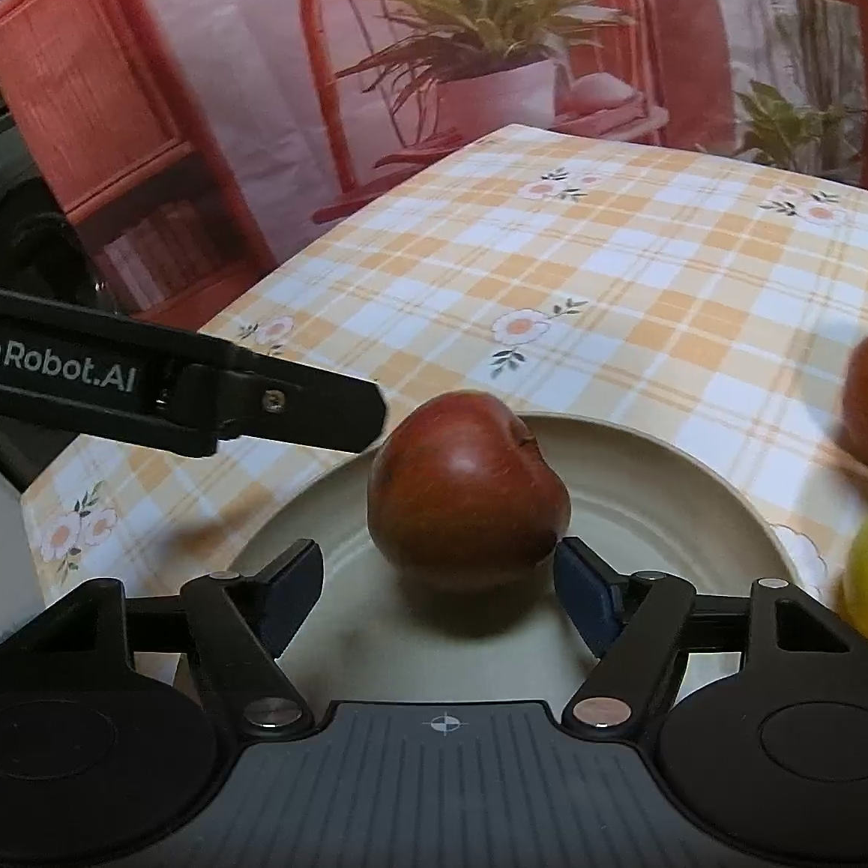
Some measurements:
(1) Is the red apple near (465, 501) less than 4 centimeters wide?
Options: Yes | No
Solution: No
(2) For the plate near (378, 639) to reach the red apple, which vertical direction in the image does it need to move?
Options: down | up
Solution: up
